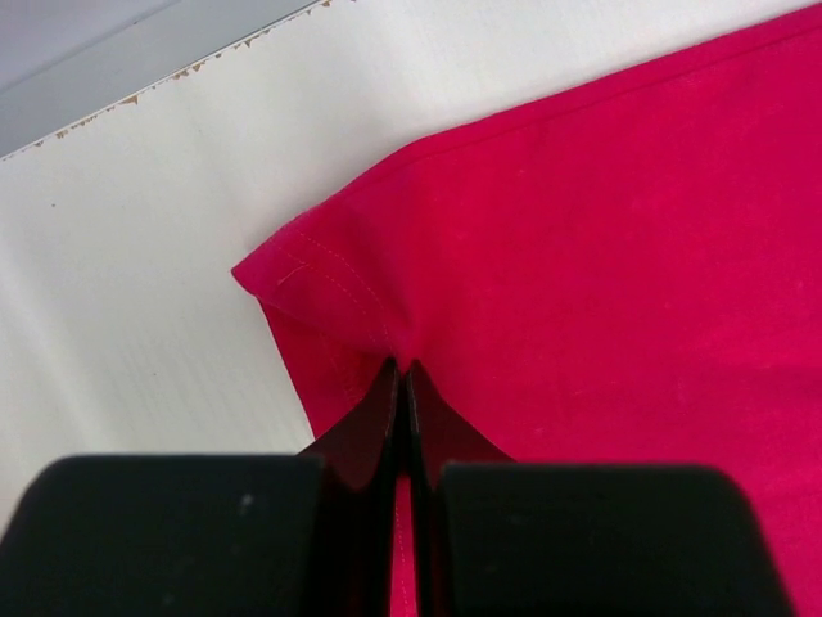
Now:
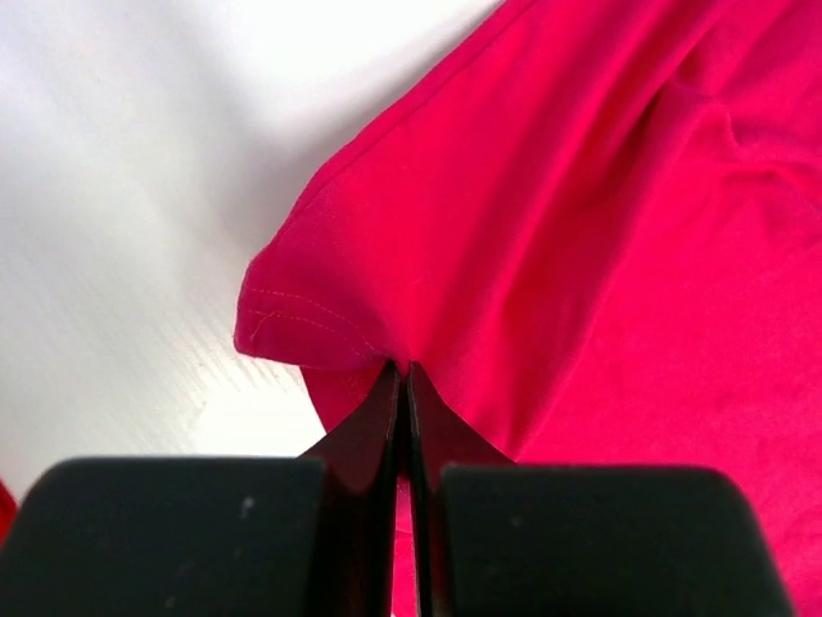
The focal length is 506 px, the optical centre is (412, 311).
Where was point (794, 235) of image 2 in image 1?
out of view
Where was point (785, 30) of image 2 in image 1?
out of view
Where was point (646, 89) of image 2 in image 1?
out of view
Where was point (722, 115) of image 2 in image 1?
out of view
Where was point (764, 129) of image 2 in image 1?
out of view
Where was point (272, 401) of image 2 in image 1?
out of view
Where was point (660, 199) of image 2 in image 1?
out of view
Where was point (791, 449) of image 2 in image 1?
out of view
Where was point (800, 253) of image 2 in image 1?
out of view
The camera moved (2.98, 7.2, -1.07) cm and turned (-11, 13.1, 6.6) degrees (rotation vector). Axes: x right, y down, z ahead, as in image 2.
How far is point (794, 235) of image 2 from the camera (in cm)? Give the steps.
In image 1: out of view, so can't triangulate
Depth ≈ 21.7 cm
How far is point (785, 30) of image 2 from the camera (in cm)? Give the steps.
In image 1: out of view, so can't triangulate
Depth ≈ 18.8 cm
